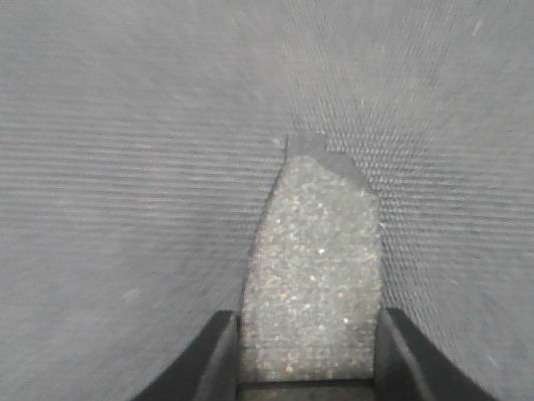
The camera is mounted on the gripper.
To point straight at the conveyor at [121, 201], the robot's hand shifts in its camera picture up.
The fingertips would draw level with the conveyor at [121, 201] after a forward move of 6 cm.
The sideways correction needed to align the end effector with the conveyor at [121, 201] is 6 cm to the left.
